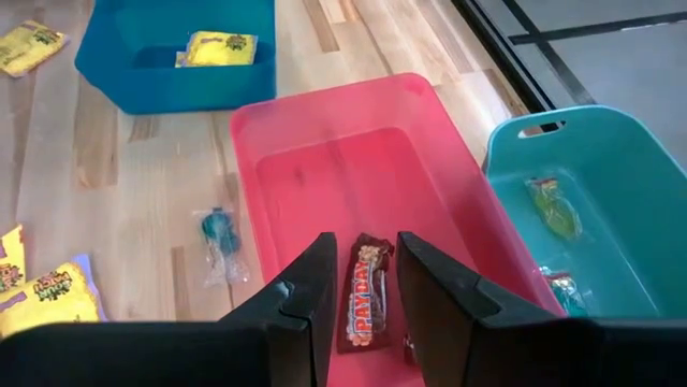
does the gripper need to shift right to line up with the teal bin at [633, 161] Yep.
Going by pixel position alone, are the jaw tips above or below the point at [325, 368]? In the image, the jaw tips are above the point at [325, 368].
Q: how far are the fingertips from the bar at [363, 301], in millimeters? It measures 176 millimeters.
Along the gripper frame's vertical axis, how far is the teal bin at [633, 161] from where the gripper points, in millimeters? Move 26 millimeters down.
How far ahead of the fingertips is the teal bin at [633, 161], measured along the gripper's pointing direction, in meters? Roughly 0.197 meters.
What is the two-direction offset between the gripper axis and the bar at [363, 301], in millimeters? Move the gripper 6 millimeters right and 119 millimeters down.
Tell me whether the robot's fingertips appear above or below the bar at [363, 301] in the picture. In the picture, the robot's fingertips are above the bar at [363, 301].
